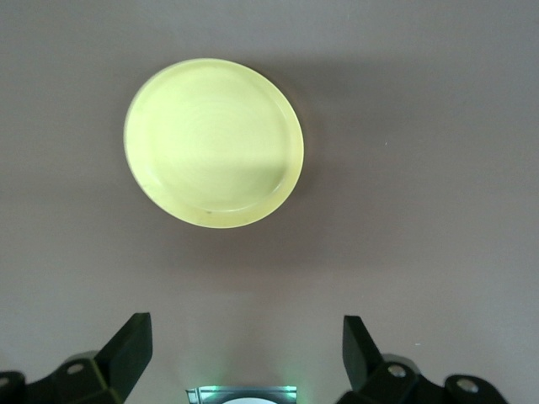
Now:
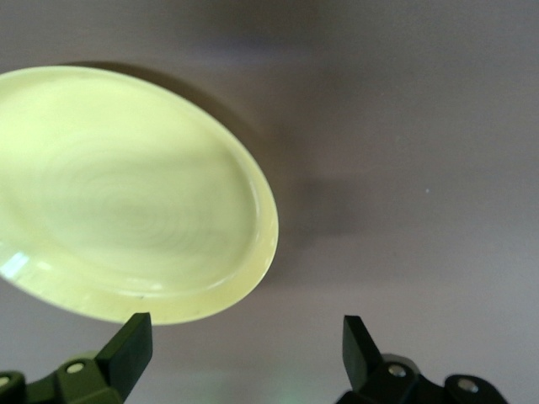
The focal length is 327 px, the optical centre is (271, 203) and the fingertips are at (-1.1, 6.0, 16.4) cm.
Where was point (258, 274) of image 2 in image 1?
[282, 198]
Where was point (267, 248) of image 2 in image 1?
[290, 183]
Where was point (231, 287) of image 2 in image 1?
[266, 205]
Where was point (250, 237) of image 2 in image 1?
[281, 175]
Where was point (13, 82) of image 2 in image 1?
[185, 66]
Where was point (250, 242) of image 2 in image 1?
[281, 180]
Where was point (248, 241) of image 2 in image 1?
[280, 177]
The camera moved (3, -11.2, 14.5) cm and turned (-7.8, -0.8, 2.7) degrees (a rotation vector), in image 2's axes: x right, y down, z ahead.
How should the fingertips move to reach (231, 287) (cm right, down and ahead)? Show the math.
In image 1: (266, 205)
Lens distortion: small
Corrected for the turn = (266, 205) rotated by (7.8, 0.8, -2.7) degrees = (270, 160)
Shift in y = 160 − 287 = -127 px
Pixels from centre = 160 − 203 = -43 px
Depth = (focal length × move down − pixels from centre × move ahead) ÷ shift = (327 × (-11.2) − (-43) × 14.5) ÷ (-127) = (-3662.4 − (-623.5)) ÷ (-127) = -3038.9 ÷ (-127) = 23.9 cm
Right of the camera = (x − centre x) × depth ÷ focal length = (231 − 271) × 23.9 ÷ 327 = -2.9 cm
Down from the camera = (y − centre y) × depth ÷ focal length = (287 − 203) × 23.9 ÷ 327 = 6.1 cm
Offset = (right, down, depth) − fingertips = (-2.9, 6.1, 23.9) − (-1.1, 6.0, 16.4) = (-1.8, 0.1, 7.5) cm
Would closing now pinch that exact spot? no
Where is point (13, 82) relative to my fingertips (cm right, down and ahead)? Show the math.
In image 1: (185, 66)
Lens distortion: small
Corrected for the turn = (185, 66) rotated by (7.8, 0.8, -2.7) degrees = (176, 15)
Shift in x = 176 − 13 = 163 px
Pixels from centre = 176 − 271 = -95 px
Depth = (focal length × move right − pixels from centre × move ahead) ÷ shift = (327 × 3 − (-95) × 14.5) ÷ 163 = (981 − (-1377.5)) ÷ 163 = 2358.5 ÷ 163 = 14.5 cm
Right of the camera ≈ -11.6 cm
Down from the camera ≈ -5.4 cm
Offset = (right, down, depth) − fingertips = (-11.6, -5.4, 14.5) − (-1.1, 6.0, 16.4) = (-10.5, -11.4, -1.9) cm
Would closing now pinch that exact spot? no
